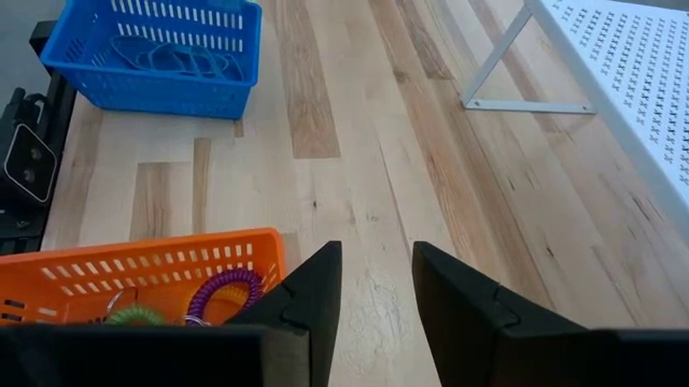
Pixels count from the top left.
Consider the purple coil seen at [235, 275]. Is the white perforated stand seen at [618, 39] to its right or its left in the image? Right.
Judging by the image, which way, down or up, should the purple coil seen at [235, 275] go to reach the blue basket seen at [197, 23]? Up.
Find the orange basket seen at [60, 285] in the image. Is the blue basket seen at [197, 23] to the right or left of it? Right.
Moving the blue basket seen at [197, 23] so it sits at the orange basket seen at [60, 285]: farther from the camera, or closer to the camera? Closer.
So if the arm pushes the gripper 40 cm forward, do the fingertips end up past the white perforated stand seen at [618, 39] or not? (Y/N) Y.
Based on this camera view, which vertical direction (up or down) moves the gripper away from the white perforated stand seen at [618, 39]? Down.
